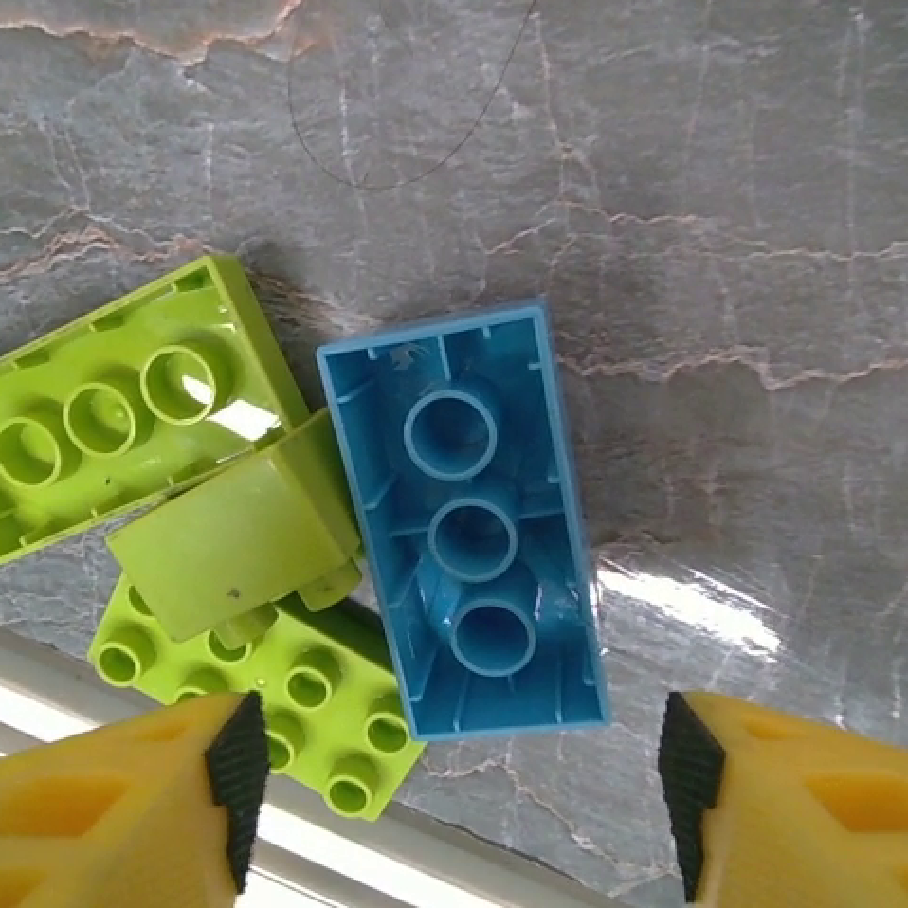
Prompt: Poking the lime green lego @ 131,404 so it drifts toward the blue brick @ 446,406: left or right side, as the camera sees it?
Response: left

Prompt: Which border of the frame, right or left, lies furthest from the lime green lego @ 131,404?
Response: right

